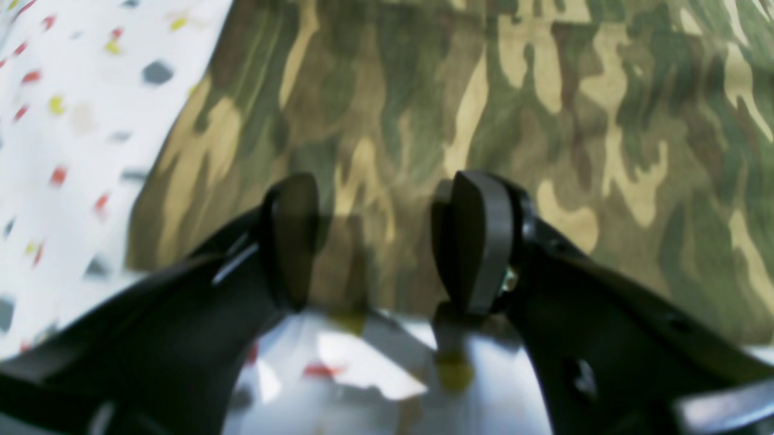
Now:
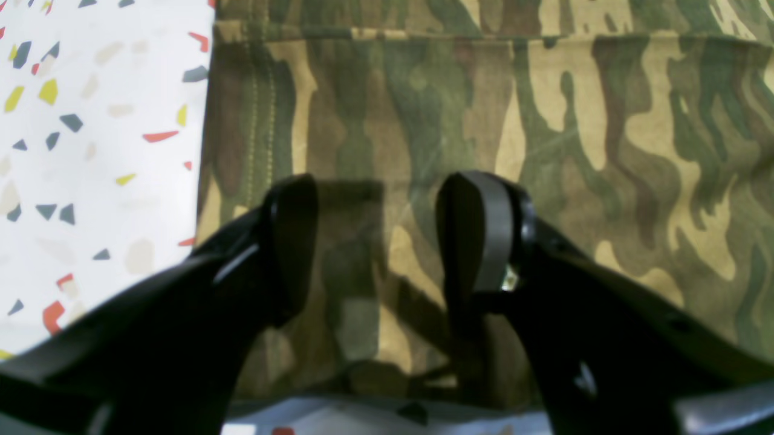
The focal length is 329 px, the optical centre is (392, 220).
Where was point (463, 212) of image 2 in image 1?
on the gripper
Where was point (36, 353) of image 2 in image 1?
on the gripper
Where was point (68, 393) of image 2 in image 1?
on the gripper
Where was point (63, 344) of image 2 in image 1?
on the gripper
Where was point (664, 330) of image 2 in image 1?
on the gripper
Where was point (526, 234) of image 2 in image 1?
on the gripper
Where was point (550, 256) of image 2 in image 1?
on the gripper
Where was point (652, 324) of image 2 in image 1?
on the gripper
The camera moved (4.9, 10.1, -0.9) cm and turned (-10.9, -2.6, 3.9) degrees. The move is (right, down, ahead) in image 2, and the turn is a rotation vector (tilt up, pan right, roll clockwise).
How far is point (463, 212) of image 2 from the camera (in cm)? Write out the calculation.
Same point in image 1: it moves with the camera, so can't triangulate
Estimated depth ~ 9.6 cm
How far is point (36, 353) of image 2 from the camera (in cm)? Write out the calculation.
Same point in image 1: it moves with the camera, so can't triangulate
Estimated depth ~ 4.7 cm
